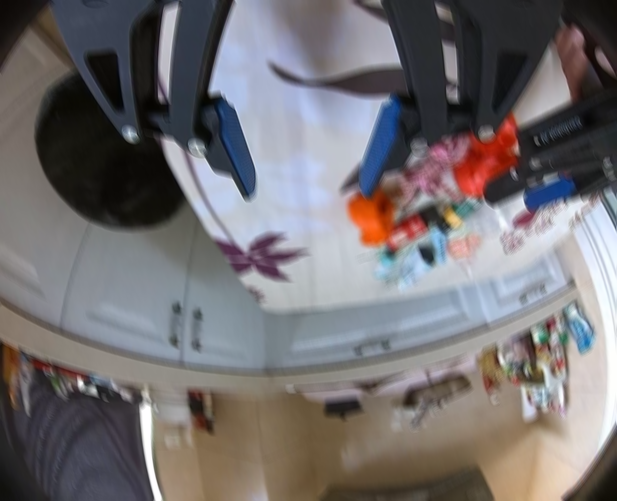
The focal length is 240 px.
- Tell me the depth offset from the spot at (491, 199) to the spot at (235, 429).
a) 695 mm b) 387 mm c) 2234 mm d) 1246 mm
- a
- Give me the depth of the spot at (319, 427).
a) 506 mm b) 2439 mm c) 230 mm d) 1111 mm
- d
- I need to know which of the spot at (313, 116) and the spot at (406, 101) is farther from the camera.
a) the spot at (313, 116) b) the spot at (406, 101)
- a
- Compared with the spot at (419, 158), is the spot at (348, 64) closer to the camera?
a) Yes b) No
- a
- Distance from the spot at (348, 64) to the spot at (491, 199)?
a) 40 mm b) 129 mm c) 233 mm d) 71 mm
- b
